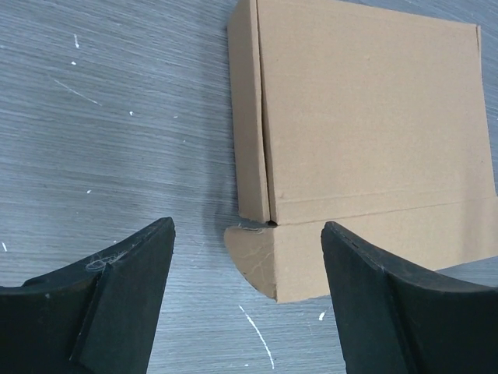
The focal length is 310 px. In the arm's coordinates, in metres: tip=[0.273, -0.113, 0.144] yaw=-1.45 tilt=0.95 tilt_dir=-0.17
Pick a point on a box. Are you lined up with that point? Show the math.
Box: at (366, 140)
Where the gripper would land if lowered vertically: (190, 208)
Offset right in the image ≈ 0.130 m
Offset up in the image ≈ 0.059 m
Image right, in the arm's axes = (cos(yaw), sin(yaw)) = (cos(-1.45), sin(-1.45)) = (0.121, -0.993)
Image up, in the arm's axes = (-sin(yaw), cos(yaw)) = (0.993, 0.121)
Move = offset right × image right + offset up × image up = 0.130 × (0.121, -0.993) + 0.059 × (0.993, 0.121) = (0.074, -0.122) m
New position = tip + move = (0.273, -0.113) + (0.074, -0.122) = (0.347, -0.235) m
Length of the move = √(0.074² + (-0.122)²) = 0.143 m
Lined up (within 0.02 m)? 0.143 ≥ 0.02, so no
